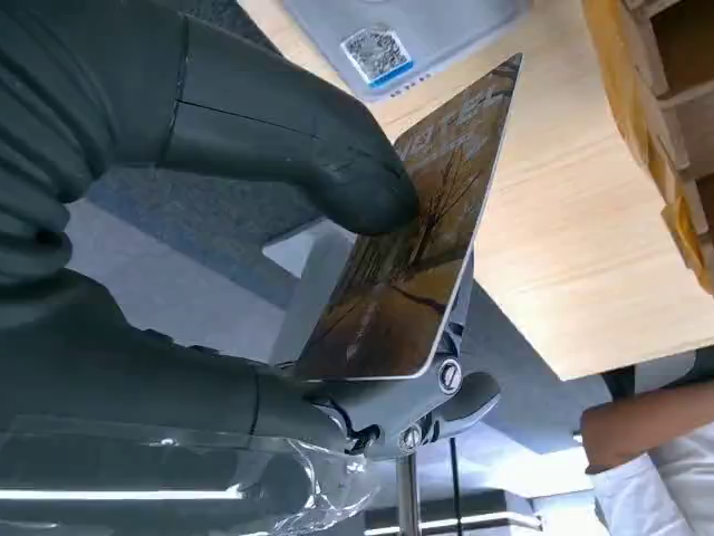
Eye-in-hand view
**Give the 3D distance separating the spot at x=498, y=440 and the spot at x=685, y=74. Use metres. Just the number.**
3.84

**distance camera the spot at x=272, y=236
Use metres. Just the number.**
1.58

**What's the distance between the spot at x=272, y=236 and the spot at x=243, y=332? Use metres. Just the number.**
0.67

**The spot at x=243, y=332 — depth? Use metres. Just the number.**
2.09

**I'd like the distance from the camera to the spot at x=498, y=440. Use metres. Just the number.**
3.58

**So how far is the spot at x=582, y=510 from the spot at x=613, y=227? Use metres. Just the number.**
5.95

**the camera and the spot at x=613, y=227 more than 0.5 m apart? Return a boolean.**
false

